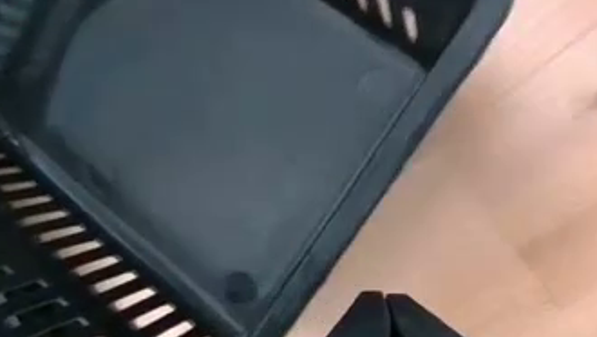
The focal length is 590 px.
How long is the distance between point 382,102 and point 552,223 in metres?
0.049

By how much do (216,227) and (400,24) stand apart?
0.071 metres

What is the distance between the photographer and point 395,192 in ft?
0.471

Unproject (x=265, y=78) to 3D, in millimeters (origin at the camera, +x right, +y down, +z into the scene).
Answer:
(-8, -23, 155)

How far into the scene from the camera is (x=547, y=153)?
0.132m

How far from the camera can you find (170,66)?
0.542 feet

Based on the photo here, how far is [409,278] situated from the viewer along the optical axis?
14.1 cm

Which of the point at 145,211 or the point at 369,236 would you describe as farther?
the point at 145,211

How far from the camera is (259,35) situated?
0.156 meters

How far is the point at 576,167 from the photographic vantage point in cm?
13.0

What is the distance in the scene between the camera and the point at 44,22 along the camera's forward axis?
180 mm

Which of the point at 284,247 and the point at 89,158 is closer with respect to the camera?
the point at 284,247

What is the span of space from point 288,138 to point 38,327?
0.239 ft

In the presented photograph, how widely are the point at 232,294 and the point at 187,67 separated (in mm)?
62

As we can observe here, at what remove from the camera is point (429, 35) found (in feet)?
0.400

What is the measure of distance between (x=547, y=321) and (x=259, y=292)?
0.072 metres

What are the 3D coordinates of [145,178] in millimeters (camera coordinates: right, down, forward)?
(-42, 3, 167)

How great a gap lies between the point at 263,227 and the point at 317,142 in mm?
26

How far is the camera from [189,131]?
0.533 feet

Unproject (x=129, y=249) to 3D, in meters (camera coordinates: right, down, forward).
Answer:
(-0.047, 0.023, 0.166)
